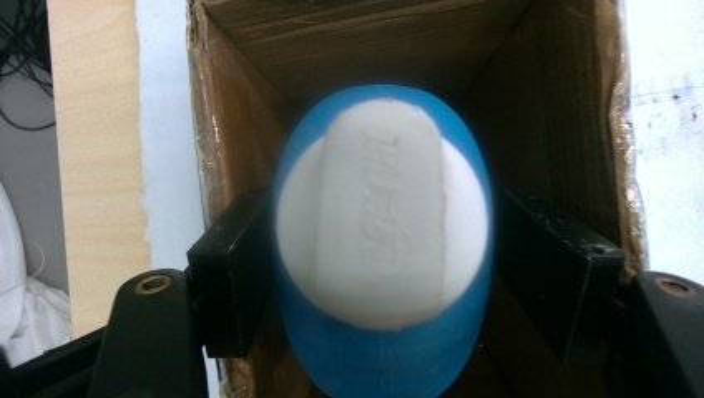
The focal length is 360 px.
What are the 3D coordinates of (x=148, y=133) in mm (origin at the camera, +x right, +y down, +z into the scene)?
(-156, -50, 274)

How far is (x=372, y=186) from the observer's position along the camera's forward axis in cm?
6.5

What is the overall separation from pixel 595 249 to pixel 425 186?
0.109 ft

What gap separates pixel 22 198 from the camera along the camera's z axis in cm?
102.7

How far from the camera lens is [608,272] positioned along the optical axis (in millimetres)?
64

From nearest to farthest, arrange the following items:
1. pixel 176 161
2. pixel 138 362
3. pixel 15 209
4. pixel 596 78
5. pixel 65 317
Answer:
pixel 138 362 < pixel 596 78 < pixel 176 161 < pixel 65 317 < pixel 15 209

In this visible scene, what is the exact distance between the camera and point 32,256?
39.87 inches

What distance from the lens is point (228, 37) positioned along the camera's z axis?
0.086 metres

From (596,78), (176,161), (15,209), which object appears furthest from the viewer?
(15,209)

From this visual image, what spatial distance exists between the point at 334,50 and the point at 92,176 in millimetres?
276

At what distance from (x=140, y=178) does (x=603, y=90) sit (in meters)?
0.297

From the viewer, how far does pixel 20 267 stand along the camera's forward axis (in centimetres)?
98.6

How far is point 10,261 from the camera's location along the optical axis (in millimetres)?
986

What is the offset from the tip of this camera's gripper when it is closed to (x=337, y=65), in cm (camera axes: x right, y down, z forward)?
(-1.4, -5.0, 0.2)

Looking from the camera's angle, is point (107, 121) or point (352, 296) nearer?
point (352, 296)

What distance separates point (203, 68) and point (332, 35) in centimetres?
3.5

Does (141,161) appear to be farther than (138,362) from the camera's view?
Yes

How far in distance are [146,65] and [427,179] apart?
11.41 inches

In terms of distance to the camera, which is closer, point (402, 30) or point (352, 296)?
point (352, 296)

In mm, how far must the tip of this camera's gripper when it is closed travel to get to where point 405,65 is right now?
58

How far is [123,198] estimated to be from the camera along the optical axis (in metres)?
0.281

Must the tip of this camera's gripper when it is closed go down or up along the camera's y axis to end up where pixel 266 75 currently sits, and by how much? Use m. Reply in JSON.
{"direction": "up", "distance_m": 0.046}

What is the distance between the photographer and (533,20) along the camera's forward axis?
0.356 ft

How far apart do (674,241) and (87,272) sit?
42.6cm

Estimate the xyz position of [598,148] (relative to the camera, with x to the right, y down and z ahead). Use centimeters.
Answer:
(6.0, -1.2, 8.7)

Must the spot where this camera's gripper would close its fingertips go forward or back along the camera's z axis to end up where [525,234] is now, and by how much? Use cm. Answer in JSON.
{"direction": "back", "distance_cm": 3.2}

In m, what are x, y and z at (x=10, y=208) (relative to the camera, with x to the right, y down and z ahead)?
(-0.975, 0.025, 1.022)
